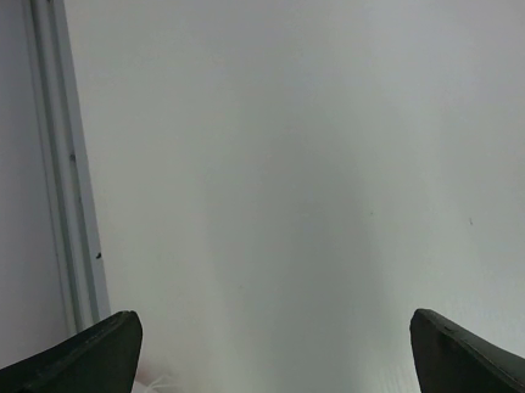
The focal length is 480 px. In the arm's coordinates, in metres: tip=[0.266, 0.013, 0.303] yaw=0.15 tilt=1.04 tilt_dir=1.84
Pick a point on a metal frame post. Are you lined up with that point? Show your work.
Metal frame post: pixel (71, 190)
Where the gripper would land if lowered straight down: (339, 333)
Error right in the image ≈ -0.287 m
Error up in the image ≈ 0.155 m
Image right, in the arm's axes = (cos(yaw), sin(yaw)) = (cos(0.15), sin(0.15)) = (0.989, 0.149)
Image up, in the arm's axes = (-sin(yaw), cos(yaw)) = (-0.149, 0.989)
Move = error right × image right + error up × image up = -0.287 × (0.989, 0.149) + 0.155 × (-0.149, 0.989) = (-0.307, 0.111) m
New position = tip + move = (0.266, 0.013) + (-0.307, 0.111) = (-0.041, 0.124) m
Distance to move = √((-0.307)² + 0.111²) = 0.326 m
Lined up (within 0.02 m)? 0.326 ≥ 0.02, so no
